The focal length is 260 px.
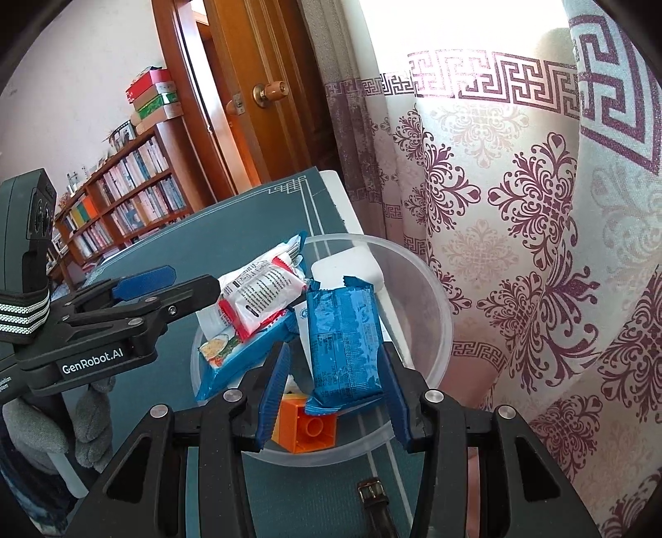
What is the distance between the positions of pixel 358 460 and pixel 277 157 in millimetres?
676

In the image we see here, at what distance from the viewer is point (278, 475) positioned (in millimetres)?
143

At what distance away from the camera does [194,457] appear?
0.157 metres

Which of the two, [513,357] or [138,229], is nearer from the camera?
[513,357]

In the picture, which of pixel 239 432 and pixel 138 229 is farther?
pixel 138 229

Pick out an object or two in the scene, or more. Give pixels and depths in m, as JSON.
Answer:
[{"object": "belt buckle", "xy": [372, 494], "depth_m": 0.119}, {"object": "orange brick", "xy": [310, 431], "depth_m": 0.132}, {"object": "bowl", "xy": [435, 298], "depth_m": 0.188}, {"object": "dark blue wrapper", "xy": [343, 339], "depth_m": 0.154}]

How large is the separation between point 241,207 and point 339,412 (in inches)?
17.90

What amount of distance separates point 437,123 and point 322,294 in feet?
0.622

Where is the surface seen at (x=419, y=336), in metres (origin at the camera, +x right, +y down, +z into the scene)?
(0.071, 0.045, 0.195)

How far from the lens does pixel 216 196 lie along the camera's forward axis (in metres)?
1.364

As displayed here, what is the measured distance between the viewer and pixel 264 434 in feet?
0.222

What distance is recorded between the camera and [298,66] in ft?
2.024

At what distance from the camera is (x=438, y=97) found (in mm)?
171

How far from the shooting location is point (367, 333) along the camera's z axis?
15.5cm

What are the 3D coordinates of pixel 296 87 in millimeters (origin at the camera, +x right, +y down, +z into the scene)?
(-113, -616, 635)

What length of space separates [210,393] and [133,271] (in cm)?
45.7

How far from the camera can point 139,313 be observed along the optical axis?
9.7cm

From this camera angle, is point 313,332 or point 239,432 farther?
point 313,332
